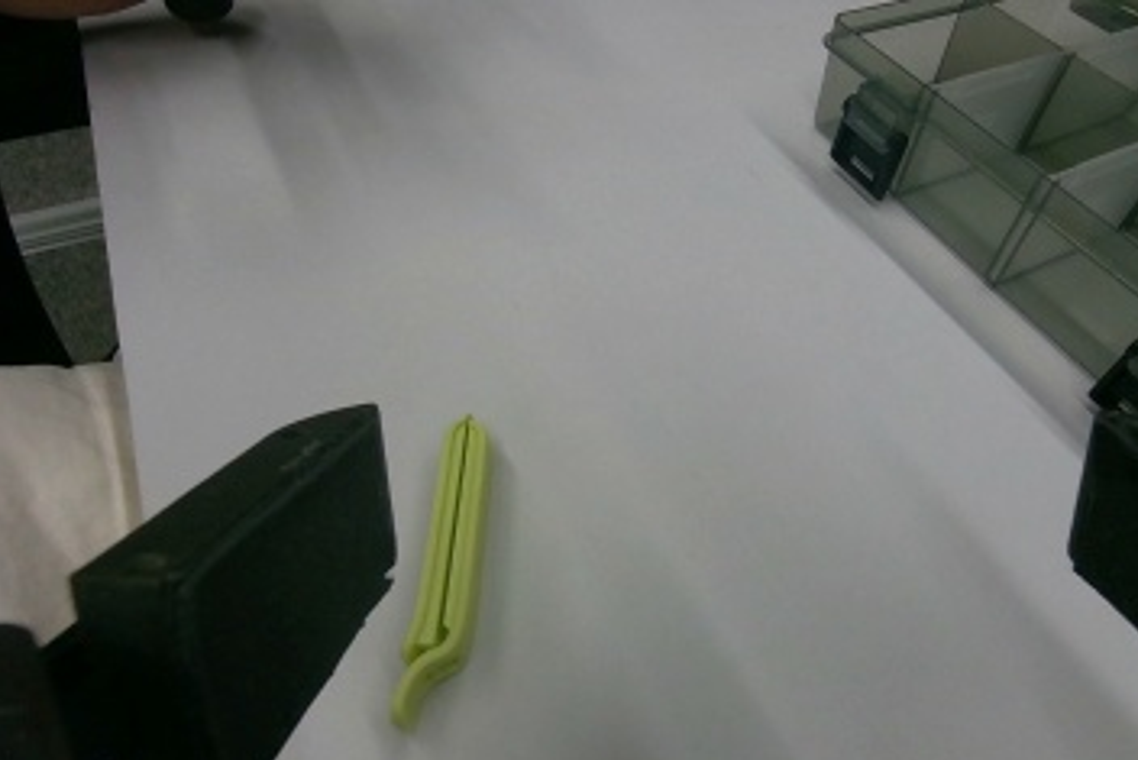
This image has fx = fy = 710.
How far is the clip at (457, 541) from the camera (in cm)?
14.9
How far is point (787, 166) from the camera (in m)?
0.253
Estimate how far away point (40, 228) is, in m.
1.200
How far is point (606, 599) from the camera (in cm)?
15.5
